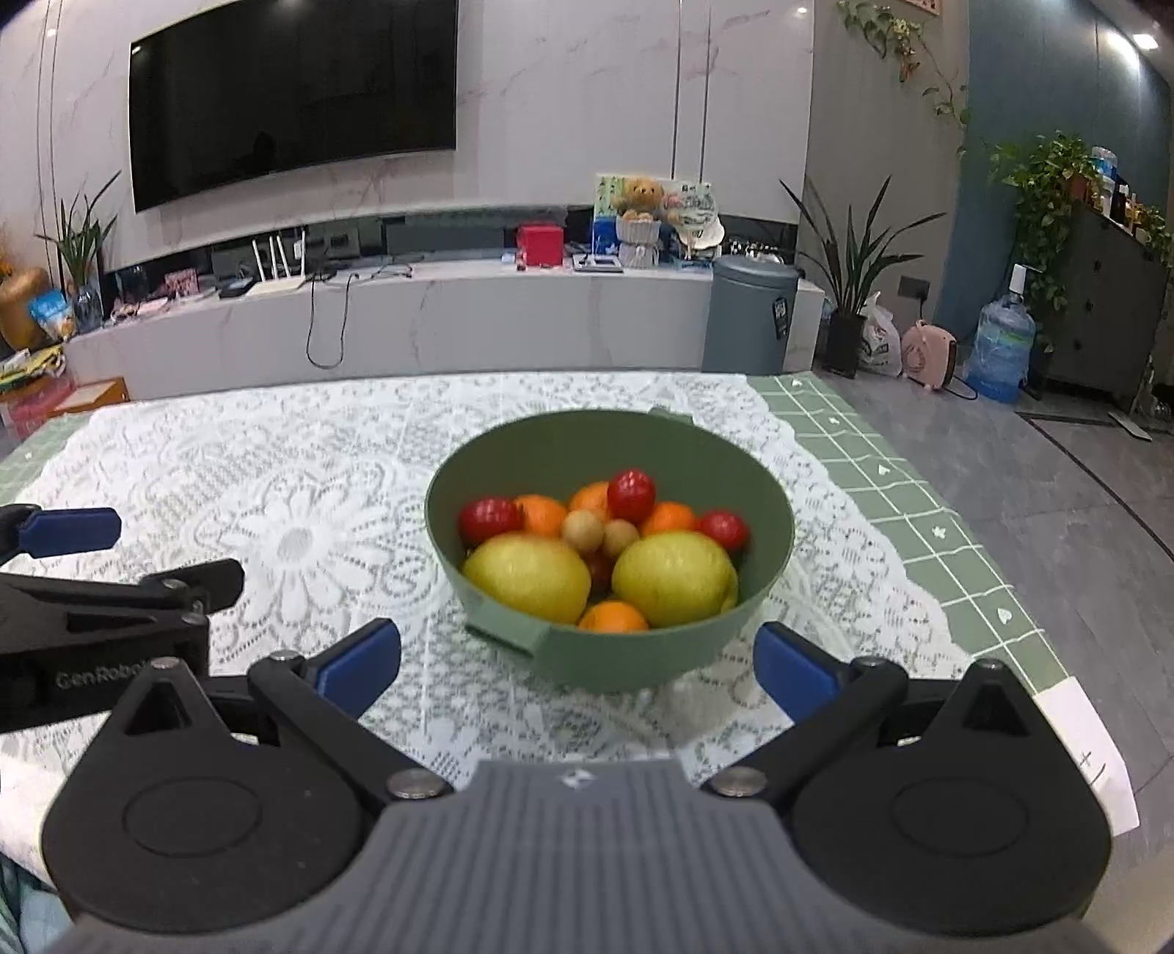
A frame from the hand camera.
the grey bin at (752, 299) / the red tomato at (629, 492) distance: 124.5 cm
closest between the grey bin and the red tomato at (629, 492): The red tomato
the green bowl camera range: 36.4 cm
